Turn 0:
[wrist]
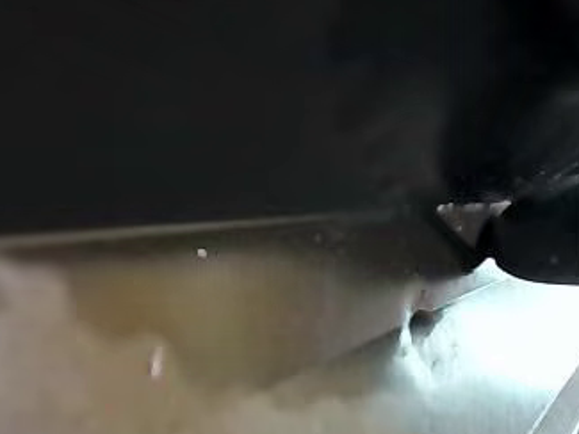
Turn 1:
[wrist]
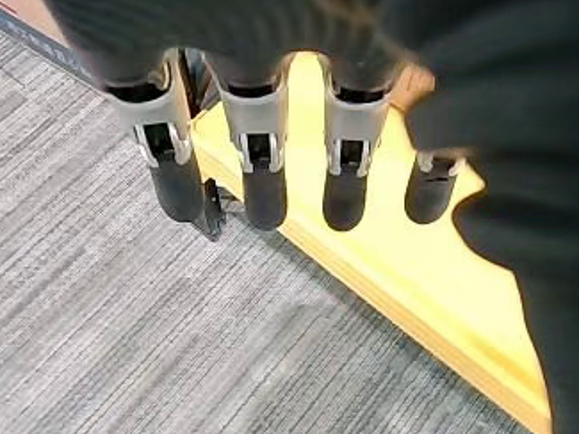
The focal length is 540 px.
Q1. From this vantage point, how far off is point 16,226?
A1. 69.6 cm, roughly.

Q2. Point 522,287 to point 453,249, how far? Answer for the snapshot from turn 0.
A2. It's about 2.6 cm.

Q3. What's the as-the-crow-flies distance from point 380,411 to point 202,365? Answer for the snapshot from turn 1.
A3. 20.0 cm or so.

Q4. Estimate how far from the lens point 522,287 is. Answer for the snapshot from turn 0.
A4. Point 522,287 sits about 12.1 cm away.

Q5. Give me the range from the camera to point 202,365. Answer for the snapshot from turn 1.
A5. Point 202,365 sits about 57.7 cm away.

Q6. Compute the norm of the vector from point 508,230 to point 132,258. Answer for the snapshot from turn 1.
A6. About 63.6 cm.

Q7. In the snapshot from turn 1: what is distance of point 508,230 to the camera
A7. 6.0 cm.

